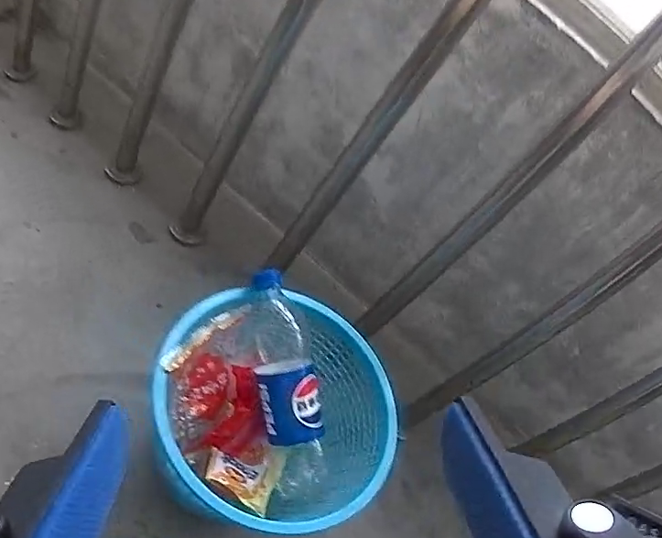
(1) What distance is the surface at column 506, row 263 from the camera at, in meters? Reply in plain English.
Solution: The z-distance from the camera to the surface at column 506, row 263 is 0.763 meters.
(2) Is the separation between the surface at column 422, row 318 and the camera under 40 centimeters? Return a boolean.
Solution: False
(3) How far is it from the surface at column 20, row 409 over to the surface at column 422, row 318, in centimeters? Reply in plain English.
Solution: Going straight from the surface at column 20, row 409 to the surface at column 422, row 318 covers 60.7 centimeters.
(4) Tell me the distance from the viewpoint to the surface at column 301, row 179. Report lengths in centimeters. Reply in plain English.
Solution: The range from the camera to the surface at column 301, row 179 is 86.2 centimeters.
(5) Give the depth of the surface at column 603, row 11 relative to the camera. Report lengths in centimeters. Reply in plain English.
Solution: The surface at column 603, row 11 sits 54.2 centimeters from the camera.
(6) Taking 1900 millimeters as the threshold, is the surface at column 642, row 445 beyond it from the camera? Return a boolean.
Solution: False
